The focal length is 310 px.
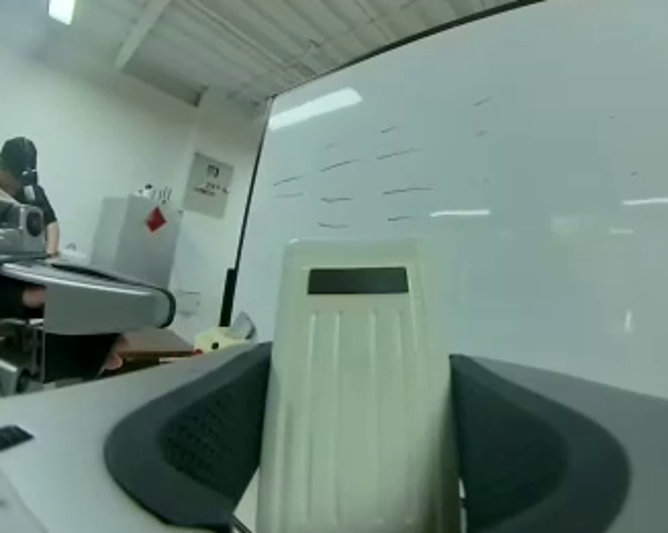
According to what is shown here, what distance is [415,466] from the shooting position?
79 mm

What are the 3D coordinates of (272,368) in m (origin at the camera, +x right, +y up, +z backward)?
(-0.018, -0.031, -0.093)

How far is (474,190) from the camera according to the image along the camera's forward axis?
452 millimetres

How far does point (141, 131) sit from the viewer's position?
2.34 metres

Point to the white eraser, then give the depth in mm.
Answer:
(354,427), 84 mm

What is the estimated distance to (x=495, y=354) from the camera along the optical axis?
0.42m

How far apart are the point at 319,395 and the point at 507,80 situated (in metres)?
0.56

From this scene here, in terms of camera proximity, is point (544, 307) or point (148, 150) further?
point (148, 150)

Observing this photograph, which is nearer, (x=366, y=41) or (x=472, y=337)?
(x=472, y=337)

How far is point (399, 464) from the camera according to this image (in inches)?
3.15

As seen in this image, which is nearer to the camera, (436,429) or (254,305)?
(436,429)

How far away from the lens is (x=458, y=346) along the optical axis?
457 mm

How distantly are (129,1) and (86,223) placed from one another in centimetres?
167.7

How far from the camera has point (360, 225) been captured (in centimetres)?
60.7

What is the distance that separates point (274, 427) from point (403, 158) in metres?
0.55

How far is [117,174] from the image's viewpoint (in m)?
2.25

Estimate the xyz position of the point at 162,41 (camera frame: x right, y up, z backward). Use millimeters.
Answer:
(-1442, 1700, -1919)

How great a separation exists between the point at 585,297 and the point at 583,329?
0.04m
